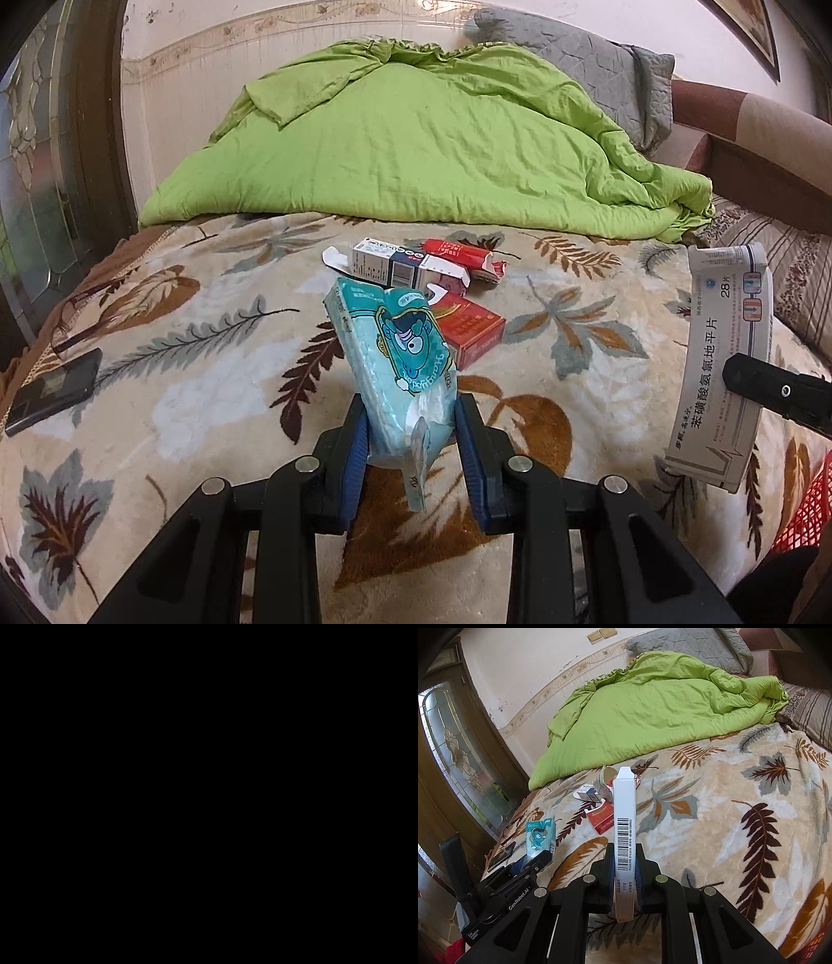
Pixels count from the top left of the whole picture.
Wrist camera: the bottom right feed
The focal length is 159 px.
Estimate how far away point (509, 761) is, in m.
0.984
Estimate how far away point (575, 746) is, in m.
0.609
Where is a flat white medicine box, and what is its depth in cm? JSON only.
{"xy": [623, 824], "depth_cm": 8.8}
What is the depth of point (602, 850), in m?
0.265
